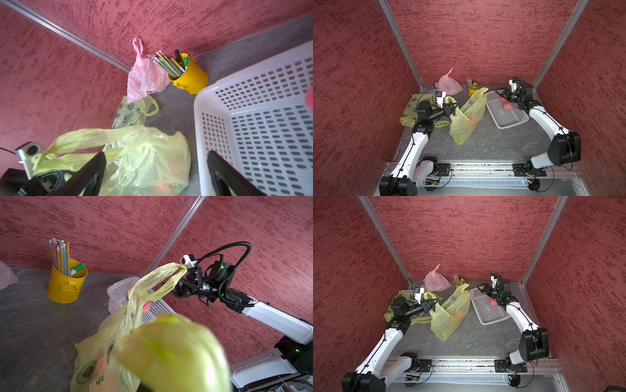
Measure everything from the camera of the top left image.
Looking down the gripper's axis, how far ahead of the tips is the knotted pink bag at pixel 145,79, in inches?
Roughly 16.0 in ahead of the tips.
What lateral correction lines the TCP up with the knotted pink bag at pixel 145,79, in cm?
Estimate: 4.3 cm to the left.
